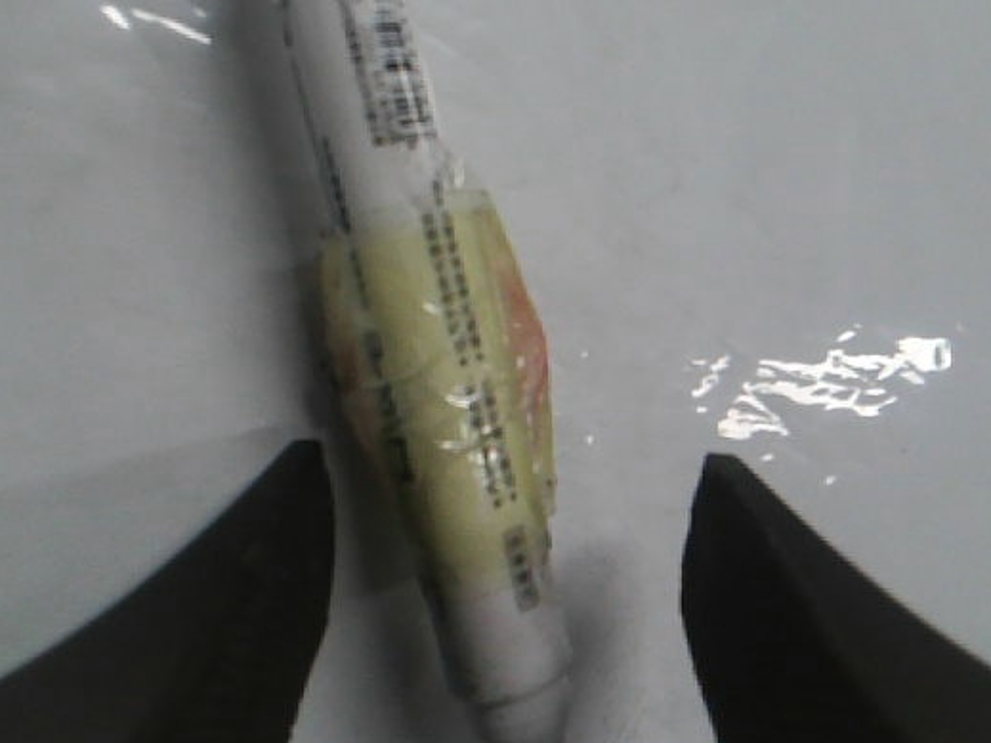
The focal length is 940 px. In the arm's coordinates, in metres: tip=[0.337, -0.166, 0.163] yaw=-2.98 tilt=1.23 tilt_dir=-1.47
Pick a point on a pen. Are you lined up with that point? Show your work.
Pen: at (432, 329)
Spot straight below the gripper: (509, 520)
Error right in the image ≈ -0.013 m
Error up in the image ≈ 0.010 m
Image right, in the arm's axes = (cos(yaw), sin(yaw)) = (cos(-2.98), sin(-2.98)) = (-0.987, -0.161)
Image up, in the arm's axes = (-sin(yaw), cos(yaw)) = (0.161, -0.987)
Move = error right * image right + error up * image up = -0.013 * (-0.987, -0.161) + 0.010 * (0.161, -0.987) = (0.014, -0.008) m
Target = tip + move = (0.337, -0.166) + (0.014, -0.008) = (0.351, -0.174) m
Length of the move = sqrt(0.014^2 + (-0.008)^2) = 0.016 m
Lined up (within 0.02 m)? 0.016 < 0.02, so yes
